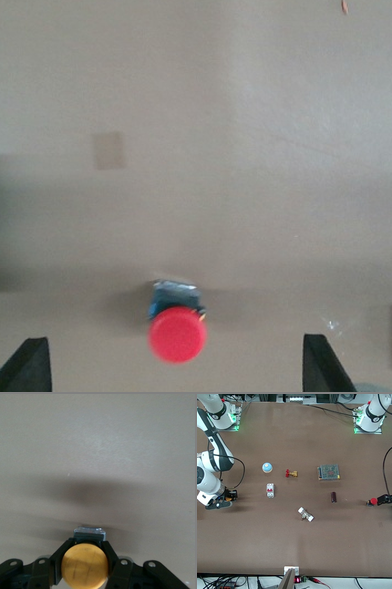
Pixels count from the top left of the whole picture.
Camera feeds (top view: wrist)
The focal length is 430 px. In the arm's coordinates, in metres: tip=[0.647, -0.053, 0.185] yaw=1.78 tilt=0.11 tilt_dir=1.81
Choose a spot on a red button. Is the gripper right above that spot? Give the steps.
Red button: at (178, 336)
Going straight down, the gripper lands at: (167, 240)
Gap right in the picture ≈ 0.004 m
Gap up in the picture ≈ -0.051 m
Picture right, in the arm's axes = (cos(yaw), sin(yaw)) = (cos(1.78), sin(1.78)) = (-0.208, 0.978)
Picture up, in the arm's axes = (-sin(yaw), cos(yaw)) = (-0.978, -0.208)
Move = gap right · picture right + gap up · picture up = 0.004 · (-0.208, 0.978) + (-0.051) · (-0.978, -0.208) = (0.049, 0.015) m
Target = tip + move = (0.647, -0.053) + (0.049, 0.015) = (0.696, -0.038) m
Length of the move = √(0.049² + 0.015²) = 0.051 m
Lined up (within 0.02 m)? 0.051 ≥ 0.02, so no
